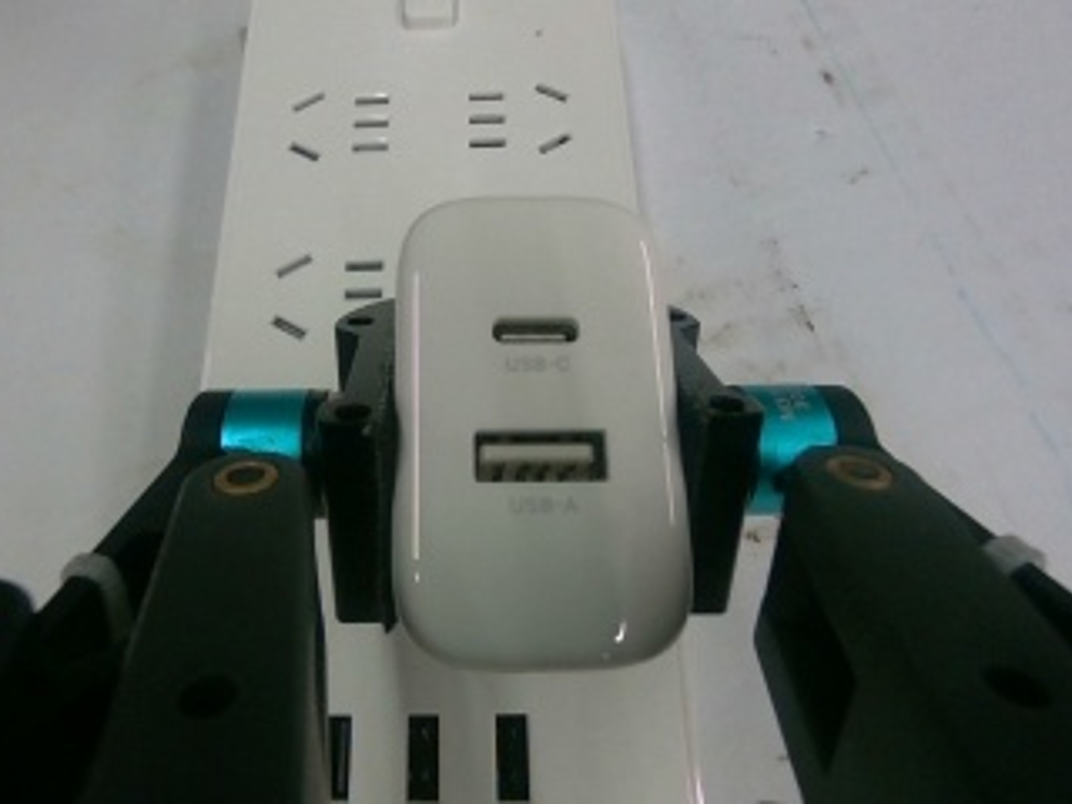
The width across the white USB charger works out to 3.3 centimeters.
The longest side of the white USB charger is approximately 6.3 centimeters.
